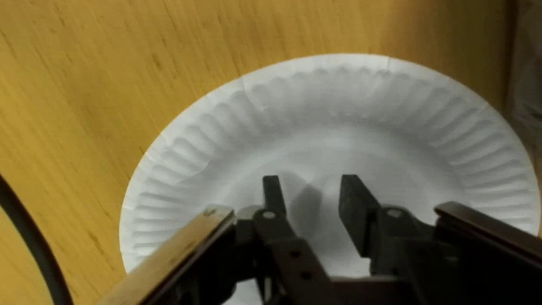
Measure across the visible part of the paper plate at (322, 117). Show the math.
True size ~ 19.3 cm
Edge pixels: (141, 160), (532, 170)
Size in pixels = sqrt((532 - 141)**2 + (170 - 160)**2) = 391 px
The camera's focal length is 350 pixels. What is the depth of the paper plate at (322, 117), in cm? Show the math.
Depth = focal length * true size / size in pixels = 350 * 19.3 / 391 = 17.3 cm
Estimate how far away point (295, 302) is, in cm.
7.7
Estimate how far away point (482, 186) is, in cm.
18.3
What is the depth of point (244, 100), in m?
0.167
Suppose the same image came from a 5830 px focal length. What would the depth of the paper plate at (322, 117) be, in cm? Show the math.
Depth = focal length * true size / size in pixels = 5830 * 19.3 / 391 = 287.8 cm
